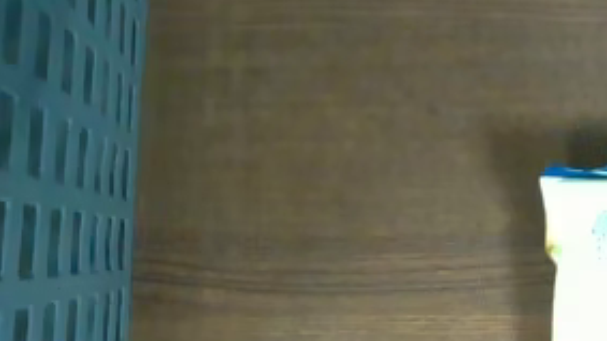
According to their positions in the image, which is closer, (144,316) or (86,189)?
(86,189)

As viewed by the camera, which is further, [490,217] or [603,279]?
[490,217]

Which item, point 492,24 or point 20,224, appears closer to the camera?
point 20,224

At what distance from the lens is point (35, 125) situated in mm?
289

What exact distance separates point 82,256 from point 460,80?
232mm

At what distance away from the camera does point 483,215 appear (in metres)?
0.407

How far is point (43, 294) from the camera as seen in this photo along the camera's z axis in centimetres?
30.0

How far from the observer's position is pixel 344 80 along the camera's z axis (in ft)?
1.416

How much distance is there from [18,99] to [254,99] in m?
0.185

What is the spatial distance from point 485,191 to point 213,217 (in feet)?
0.539

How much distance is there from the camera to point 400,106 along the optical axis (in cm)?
42.4

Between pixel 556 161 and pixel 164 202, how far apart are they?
239 millimetres

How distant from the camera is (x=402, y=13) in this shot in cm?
43.1

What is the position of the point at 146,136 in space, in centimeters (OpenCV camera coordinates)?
(-9.3, -2.2, 44.7)

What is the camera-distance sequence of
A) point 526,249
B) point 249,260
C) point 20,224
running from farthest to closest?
point 249,260
point 526,249
point 20,224

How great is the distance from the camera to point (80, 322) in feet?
1.131

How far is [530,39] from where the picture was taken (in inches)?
16.37

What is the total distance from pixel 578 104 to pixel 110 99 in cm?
26.8

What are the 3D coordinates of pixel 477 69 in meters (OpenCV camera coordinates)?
(0.108, -0.062, 0.419)

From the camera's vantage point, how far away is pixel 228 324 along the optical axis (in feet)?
1.390

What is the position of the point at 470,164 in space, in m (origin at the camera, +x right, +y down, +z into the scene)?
(0.102, -0.004, 0.412)

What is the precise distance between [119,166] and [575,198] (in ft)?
0.828

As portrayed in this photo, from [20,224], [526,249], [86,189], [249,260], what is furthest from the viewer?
[249,260]
